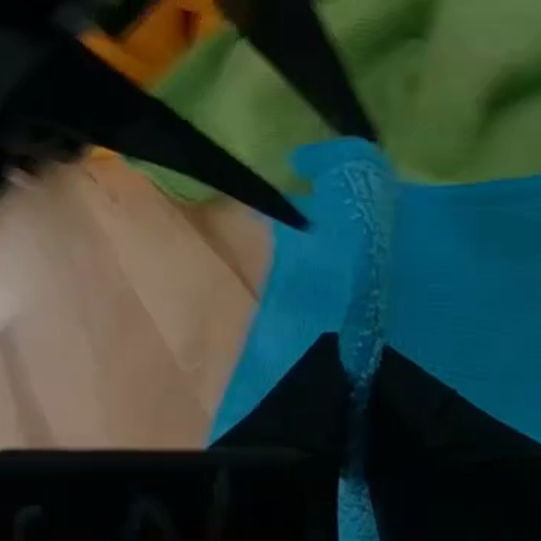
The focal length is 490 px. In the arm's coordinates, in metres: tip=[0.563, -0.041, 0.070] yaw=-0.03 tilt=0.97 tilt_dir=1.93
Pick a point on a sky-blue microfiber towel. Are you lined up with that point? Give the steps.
Sky-blue microfiber towel: pixel (520, 278)
Where the gripper would land, going straight down: (442, 422)
Error right in the picture ≈ 0.035 m
Error up in the picture ≈ 0.027 m
Picture right, in the arm's axes = (cos(yaw), sin(yaw)) = (cos(-0.03), sin(-0.03)) = (1.000, -0.030)
Picture up, in the arm's axes = (-sin(yaw), cos(yaw)) = (0.030, 1.000)
Move = error right · picture right + error up · picture up = 0.035 · (1.000, -0.030) + 0.027 · (0.030, 1.000) = (0.036, 0.026) m
Goal = tip + move = (0.563, -0.041) + (0.036, 0.026) = (0.599, -0.015) m
Length of the move = √(0.036² + 0.026²) = 0.044 m
Lined up (within 0.02 m)? 0.044 ≥ 0.02, so no
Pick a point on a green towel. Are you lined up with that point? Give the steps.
Green towel: pixel (513, 87)
Where the gripper would land, going straight down: (442, 422)
Error right in the picture ≈ 0.047 m
Error up in the picture ≈ 0.089 m
Picture right, in the arm's axes = (cos(yaw), sin(yaw)) = (cos(-0.03), sin(-0.03)) = (1.000, -0.030)
Picture up, in the arm's axes = (-sin(yaw), cos(yaw)) = (0.030, 1.000)
Move = error right · picture right + error up · picture up = 0.047 · (1.000, -0.030) + 0.089 · (0.030, 1.000) = (0.050, 0.088) m
Goal = tip + move = (0.563, -0.041) + (0.050, 0.088) = (0.613, 0.047) m
Length of the move = √(0.050² + 0.088²) = 0.101 m
Lined up (within 0.02 m)? 0.101 ≥ 0.02, so no
